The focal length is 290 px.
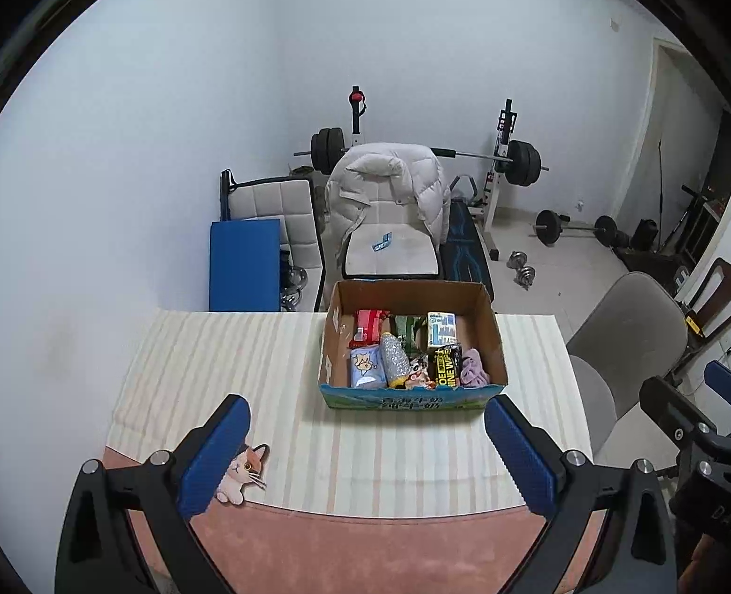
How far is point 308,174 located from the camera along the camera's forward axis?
176.2cm

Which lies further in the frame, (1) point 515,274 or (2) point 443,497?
(1) point 515,274

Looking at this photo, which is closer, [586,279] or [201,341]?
[201,341]

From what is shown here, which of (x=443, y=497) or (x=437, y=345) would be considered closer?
(x=443, y=497)

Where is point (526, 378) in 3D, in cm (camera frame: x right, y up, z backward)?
(35.2, -17.4, -54.3)

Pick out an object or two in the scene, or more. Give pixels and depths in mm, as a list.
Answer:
- white puffer jacket [428, 177]: 1228 mm
- cardboard box [490, 336]: 530 mm
- striped table [213, 369]: 586 mm
- small plush cat [244, 470]: 430 mm
- pink cloth [364, 548]: 340 mm
- crumpled lilac cloth [474, 369]: 510 mm

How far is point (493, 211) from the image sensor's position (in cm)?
187.8

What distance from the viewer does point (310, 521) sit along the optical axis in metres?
0.374

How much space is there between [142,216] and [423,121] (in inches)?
68.99

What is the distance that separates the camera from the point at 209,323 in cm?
67.9

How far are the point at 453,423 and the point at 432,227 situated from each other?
3.380 ft

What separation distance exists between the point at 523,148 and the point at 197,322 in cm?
186.1

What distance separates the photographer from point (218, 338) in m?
0.647

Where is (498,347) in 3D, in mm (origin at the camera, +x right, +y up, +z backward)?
(246, -91, -489)

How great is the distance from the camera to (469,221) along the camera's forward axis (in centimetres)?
180.0

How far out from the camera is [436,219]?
4.331ft

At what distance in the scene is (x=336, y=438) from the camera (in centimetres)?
48.5

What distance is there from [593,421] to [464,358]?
654 millimetres
